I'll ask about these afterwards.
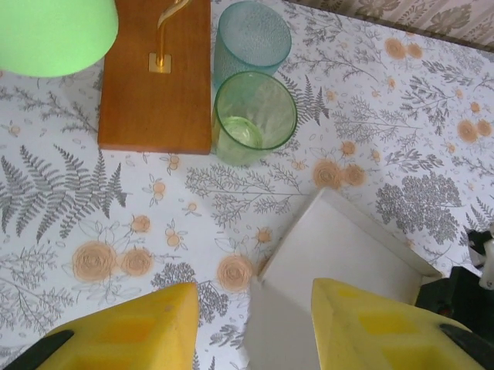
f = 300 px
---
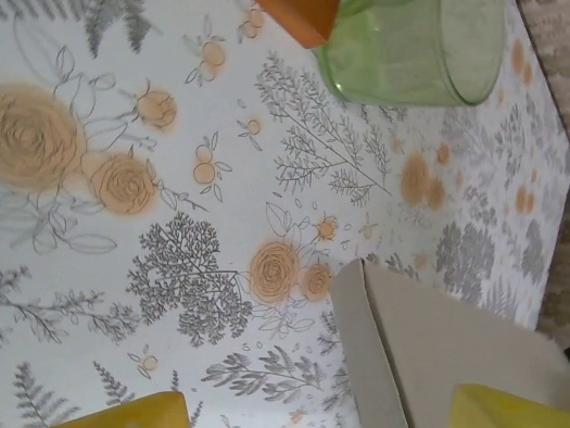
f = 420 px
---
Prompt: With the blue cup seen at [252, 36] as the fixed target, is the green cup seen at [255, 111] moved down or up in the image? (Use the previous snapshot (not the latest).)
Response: up

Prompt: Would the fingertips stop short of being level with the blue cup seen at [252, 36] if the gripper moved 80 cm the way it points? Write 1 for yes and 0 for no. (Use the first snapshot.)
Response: 0

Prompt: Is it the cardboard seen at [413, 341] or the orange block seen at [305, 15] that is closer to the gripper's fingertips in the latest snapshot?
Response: the cardboard

